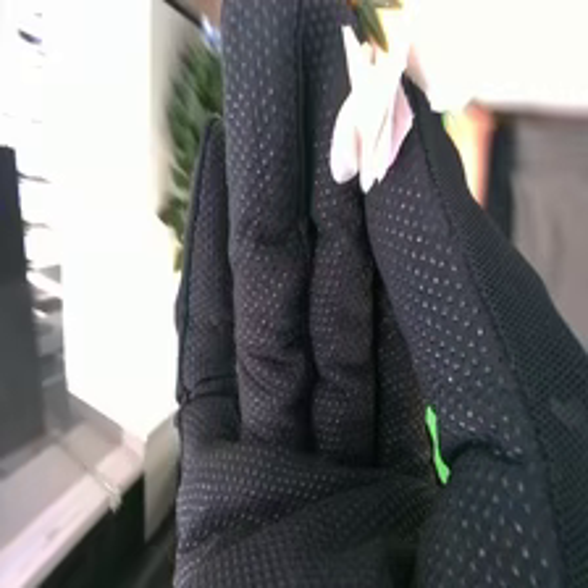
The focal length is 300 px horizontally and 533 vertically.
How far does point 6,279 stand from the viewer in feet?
1.938

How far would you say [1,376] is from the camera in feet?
1.972

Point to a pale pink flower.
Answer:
(371, 119)

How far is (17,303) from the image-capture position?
0.609 meters

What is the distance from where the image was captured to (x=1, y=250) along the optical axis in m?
0.581
